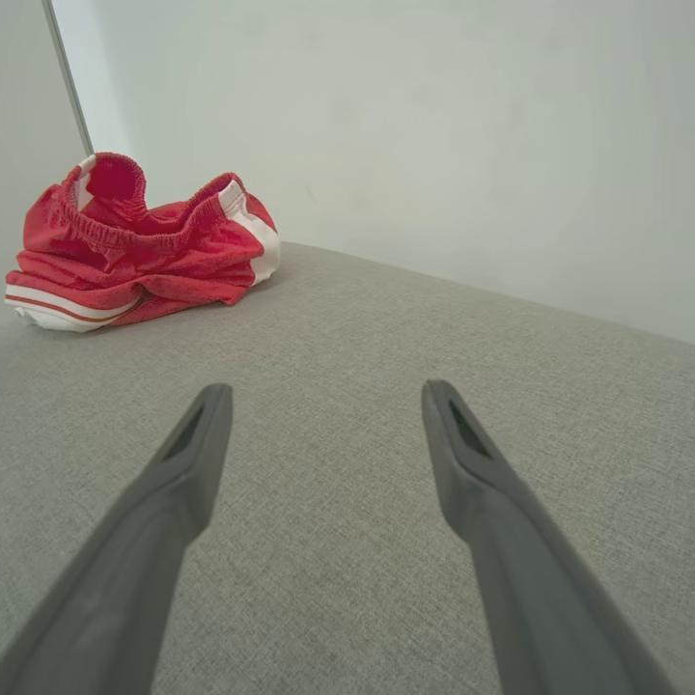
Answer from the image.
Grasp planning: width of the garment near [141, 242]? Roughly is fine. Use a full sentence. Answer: The width of the garment near [141, 242] is 130 millimetres.
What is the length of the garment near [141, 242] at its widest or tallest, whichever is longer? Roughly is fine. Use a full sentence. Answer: Taking its longest dimension, the garment near [141, 242] measures about 216 millimetres.
